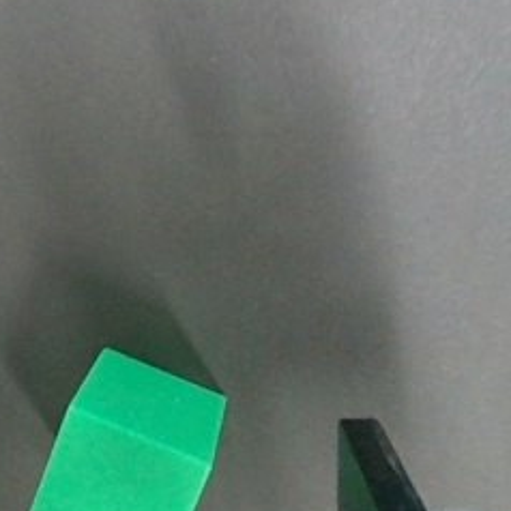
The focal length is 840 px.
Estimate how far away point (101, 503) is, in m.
0.192
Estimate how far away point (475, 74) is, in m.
0.200
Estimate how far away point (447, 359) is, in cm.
21.2
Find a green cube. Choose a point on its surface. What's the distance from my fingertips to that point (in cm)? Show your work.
Where the fingertips would meet: pixel (126, 484), depth ≈ 16.4 cm
Green cube: pixel (125, 473), depth ≈ 19.0 cm
Forward = object depth − fingertip depth = 19.0 − 16.4 = 2.6 cm
Right of the fingertips ≈ -0.2 cm
Down from the fingertips ≈ 0.7 cm
Total distance = √(forward² + right² + down²) = √(2.6² + (-0.2)² + 0.7²) = 2.7 cm
